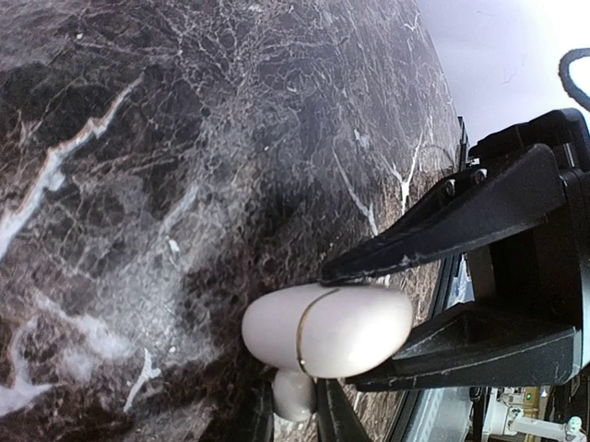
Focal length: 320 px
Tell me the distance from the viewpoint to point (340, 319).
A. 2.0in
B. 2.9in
B. 2.9in
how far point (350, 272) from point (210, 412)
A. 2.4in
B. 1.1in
A. 2.4in
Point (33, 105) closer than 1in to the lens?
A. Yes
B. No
B. No
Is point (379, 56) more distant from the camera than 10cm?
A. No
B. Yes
B. Yes
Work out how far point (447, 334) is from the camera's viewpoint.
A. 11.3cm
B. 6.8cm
A. 11.3cm
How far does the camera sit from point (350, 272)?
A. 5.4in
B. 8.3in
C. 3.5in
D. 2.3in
C. 3.5in
